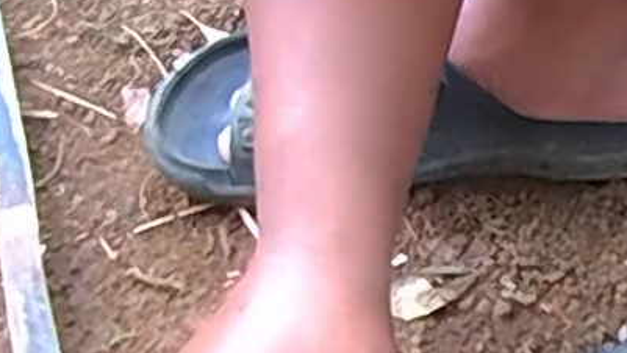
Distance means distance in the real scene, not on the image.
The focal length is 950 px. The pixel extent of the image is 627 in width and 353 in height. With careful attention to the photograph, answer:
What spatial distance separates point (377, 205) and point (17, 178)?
9.27 inches

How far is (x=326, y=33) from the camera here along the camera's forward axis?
0.318 metres

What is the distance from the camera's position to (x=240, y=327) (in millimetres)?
311

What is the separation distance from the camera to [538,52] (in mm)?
442

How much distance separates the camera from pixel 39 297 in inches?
17.50

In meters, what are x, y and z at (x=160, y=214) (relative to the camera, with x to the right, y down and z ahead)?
(-0.083, 0.020, 0.514)

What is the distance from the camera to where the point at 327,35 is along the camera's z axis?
317 mm

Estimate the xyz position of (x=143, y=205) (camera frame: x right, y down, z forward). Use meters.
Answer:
(-0.092, 0.015, 0.515)

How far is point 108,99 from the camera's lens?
0.558 metres

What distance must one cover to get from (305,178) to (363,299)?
4.4cm

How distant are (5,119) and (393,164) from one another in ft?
0.885

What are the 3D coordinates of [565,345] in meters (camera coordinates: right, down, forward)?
(0.117, 0.078, 0.451)

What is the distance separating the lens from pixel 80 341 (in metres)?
0.463

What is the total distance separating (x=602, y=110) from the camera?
464mm

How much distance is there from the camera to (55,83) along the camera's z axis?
56.3 centimetres
